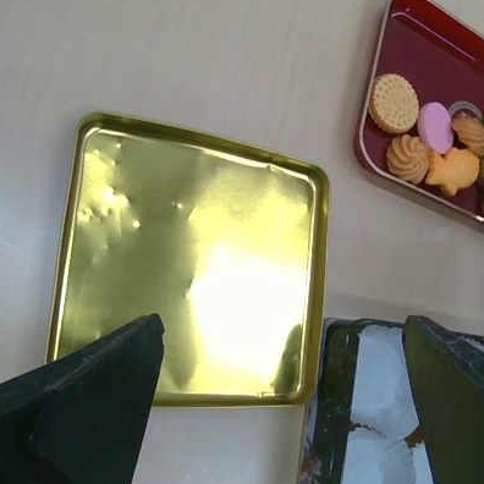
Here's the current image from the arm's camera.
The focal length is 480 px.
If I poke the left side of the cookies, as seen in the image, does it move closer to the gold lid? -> no
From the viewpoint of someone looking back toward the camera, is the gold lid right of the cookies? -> yes
